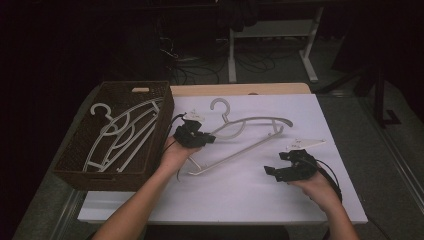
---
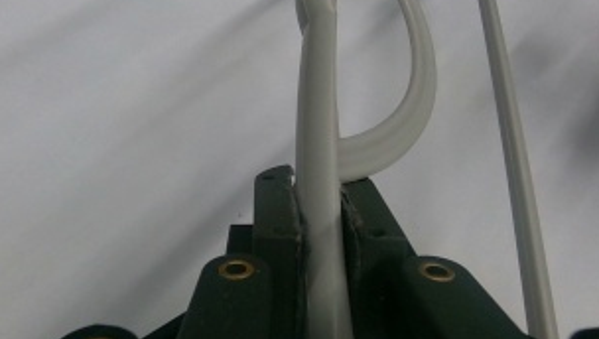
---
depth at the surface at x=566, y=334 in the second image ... 192 millimeters
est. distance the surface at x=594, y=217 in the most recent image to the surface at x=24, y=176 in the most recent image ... 279 millimeters
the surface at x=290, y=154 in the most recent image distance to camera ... 213 millimeters
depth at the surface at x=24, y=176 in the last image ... 182 millimeters
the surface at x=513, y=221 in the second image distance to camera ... 217 millimeters
